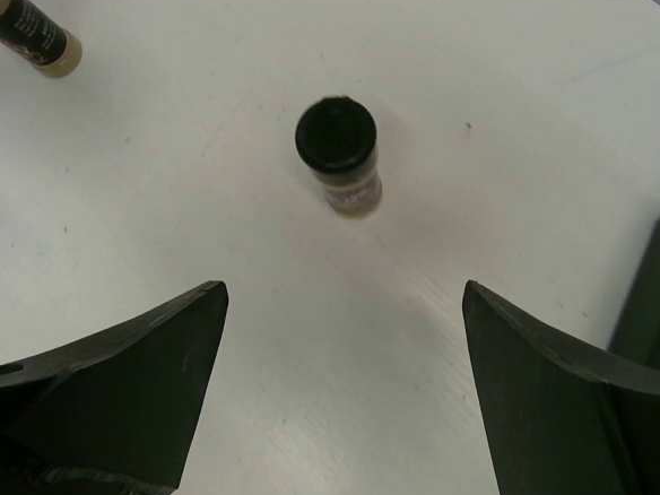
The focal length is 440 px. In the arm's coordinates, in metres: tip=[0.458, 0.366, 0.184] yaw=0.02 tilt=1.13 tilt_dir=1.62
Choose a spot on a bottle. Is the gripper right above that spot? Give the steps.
Bottle: at (28, 32)
Where the gripper would land: (368, 324)
Offset right in the picture ≈ -0.238 m
Offset up in the picture ≈ 0.200 m
Picture right, in the arm's axes = (cos(yaw), sin(yaw)) = (cos(0.02), sin(0.02)) = (1.000, 0.020)
Picture up, in the arm's axes = (-sin(yaw), cos(yaw)) = (-0.020, 1.000)
Move = offset right · picture right + offset up · picture up = -0.238 · (1.000, 0.020) + 0.200 · (-0.020, 1.000) = (-0.242, 0.195) m
Target = tip + move = (0.458, 0.366) + (-0.242, 0.195) = (0.216, 0.561) m
Length of the move = √((-0.242)² + 0.195²) = 0.311 m
Lined up (within 0.02 m)? 0.311 ≥ 0.02, so no
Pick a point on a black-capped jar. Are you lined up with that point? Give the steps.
Black-capped jar: at (337, 130)
Where the gripper would land: (368, 324)
Offset right in the picture ≈ -0.009 m
Offset up in the picture ≈ 0.085 m
Picture right, in the arm's axes = (cos(yaw), sin(yaw)) = (cos(0.02), sin(0.02)) = (1.000, 0.020)
Picture up, in the arm's axes = (-sin(yaw), cos(yaw)) = (-0.020, 1.000)
Move = offset right · picture right + offset up · picture up = -0.009 · (1.000, 0.020) + 0.085 · (-0.020, 1.000) = (-0.011, 0.085) m
Target = tip + move = (0.458, 0.366) + (-0.011, 0.085) = (0.447, 0.451) m
Length of the move = √((-0.011)² + 0.085²) = 0.086 m
Lined up (within 0.02 m)? 0.086 ≥ 0.02, so no
